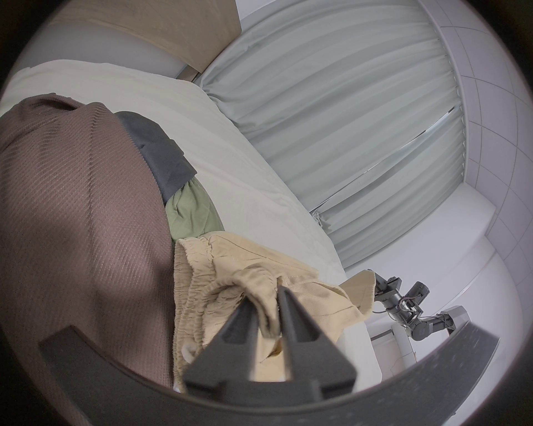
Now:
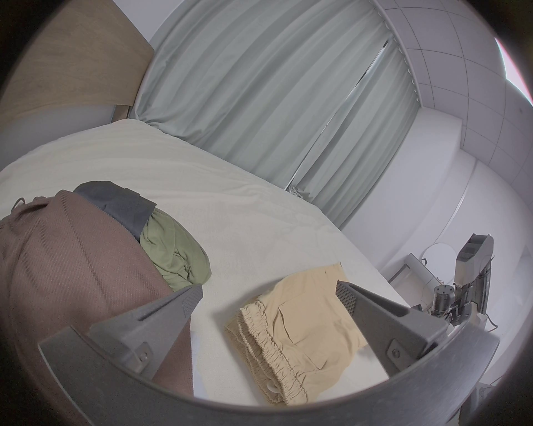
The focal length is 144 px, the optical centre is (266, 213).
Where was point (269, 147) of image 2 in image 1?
[312, 166]
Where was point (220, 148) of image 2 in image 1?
[265, 148]
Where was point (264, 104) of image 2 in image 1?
[324, 124]
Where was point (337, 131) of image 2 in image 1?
[380, 176]
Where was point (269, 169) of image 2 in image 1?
[303, 187]
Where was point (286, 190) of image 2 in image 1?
[310, 213]
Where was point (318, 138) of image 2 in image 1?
[360, 176]
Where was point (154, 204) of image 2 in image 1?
[195, 171]
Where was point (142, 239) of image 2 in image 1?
[169, 204]
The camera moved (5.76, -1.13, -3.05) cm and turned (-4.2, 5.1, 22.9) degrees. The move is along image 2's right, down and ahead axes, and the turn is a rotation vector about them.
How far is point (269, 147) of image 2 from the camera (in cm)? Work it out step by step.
Same point in image 1: (312, 166)
Lens distortion: small
Corrected for the turn = (312, 166) rotated by (4.2, -5.1, -22.9) degrees = (276, 143)
Disparity in x = 276 − 269 = 7 px, too small to triangulate
Depth ≈ 113.2 cm
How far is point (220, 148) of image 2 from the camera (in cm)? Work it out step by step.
Same point in image 1: (265, 148)
Lens distortion: too large to triangulate
Depth ≈ 101.0 cm
